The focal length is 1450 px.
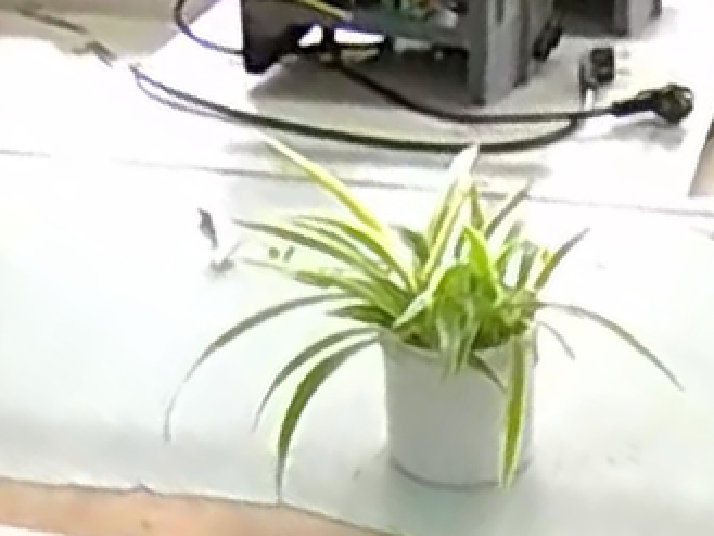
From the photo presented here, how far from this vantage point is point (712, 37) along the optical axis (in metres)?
1.54

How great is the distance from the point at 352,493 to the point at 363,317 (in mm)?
110

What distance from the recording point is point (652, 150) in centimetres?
133.2

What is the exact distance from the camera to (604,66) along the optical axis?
4.772 ft

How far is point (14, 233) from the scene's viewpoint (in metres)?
1.24

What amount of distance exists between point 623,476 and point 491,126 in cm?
57.7

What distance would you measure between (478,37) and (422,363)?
623mm

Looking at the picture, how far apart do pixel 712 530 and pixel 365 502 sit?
0.675 ft

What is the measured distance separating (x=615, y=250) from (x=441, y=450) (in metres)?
0.28

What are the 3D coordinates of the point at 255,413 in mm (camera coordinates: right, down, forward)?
(-60, 86, 865)

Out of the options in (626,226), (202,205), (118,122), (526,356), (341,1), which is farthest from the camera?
(118,122)

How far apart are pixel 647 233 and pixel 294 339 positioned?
1.198 feet

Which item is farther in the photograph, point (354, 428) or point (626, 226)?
point (626, 226)

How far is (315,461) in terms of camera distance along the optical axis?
89.5cm

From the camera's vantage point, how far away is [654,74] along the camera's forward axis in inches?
56.49

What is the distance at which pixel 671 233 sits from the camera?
1.11 meters

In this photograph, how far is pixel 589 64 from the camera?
1.46m

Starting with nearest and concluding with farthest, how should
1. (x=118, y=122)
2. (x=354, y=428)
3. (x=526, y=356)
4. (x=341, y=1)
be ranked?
(x=526, y=356) < (x=354, y=428) < (x=341, y=1) < (x=118, y=122)

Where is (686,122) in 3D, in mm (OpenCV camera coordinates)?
(308, -136, 1349)

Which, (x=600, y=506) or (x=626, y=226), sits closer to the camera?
(x=600, y=506)

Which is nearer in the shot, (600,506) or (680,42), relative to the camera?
(600,506)

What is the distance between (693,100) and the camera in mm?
1342

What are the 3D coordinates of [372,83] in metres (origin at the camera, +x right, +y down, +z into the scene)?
(0.016, -0.190, 1.506)
